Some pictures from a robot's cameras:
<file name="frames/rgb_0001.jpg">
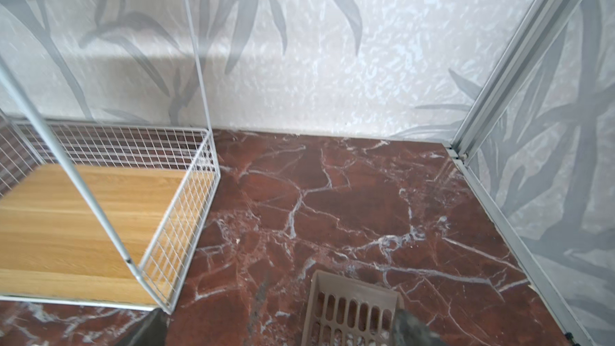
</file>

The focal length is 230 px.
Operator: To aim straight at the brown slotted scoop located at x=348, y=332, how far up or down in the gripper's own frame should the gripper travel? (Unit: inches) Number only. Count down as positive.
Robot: 5.3
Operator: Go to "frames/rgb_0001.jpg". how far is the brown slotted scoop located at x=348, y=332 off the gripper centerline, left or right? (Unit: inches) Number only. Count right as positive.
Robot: 2.8
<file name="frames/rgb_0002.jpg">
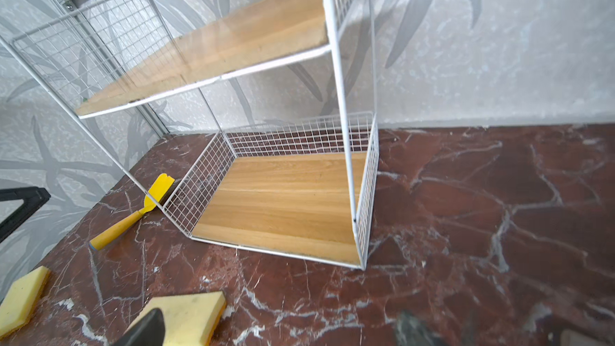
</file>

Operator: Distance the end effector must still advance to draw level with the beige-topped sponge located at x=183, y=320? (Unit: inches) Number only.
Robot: 5.1
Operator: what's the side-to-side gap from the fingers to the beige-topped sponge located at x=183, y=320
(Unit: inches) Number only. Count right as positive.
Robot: -4.5
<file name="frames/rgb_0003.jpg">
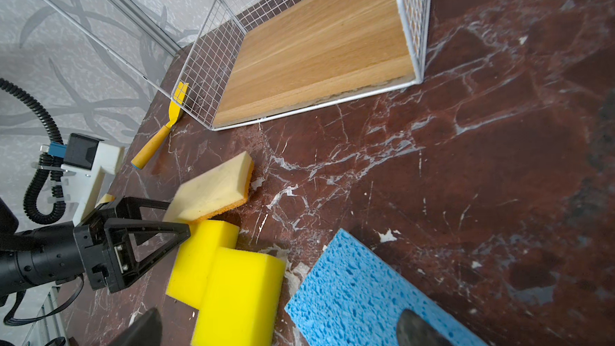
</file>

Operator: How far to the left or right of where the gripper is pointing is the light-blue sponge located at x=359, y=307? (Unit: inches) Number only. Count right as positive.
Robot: 2.2
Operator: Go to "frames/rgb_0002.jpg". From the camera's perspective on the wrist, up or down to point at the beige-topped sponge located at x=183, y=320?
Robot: down
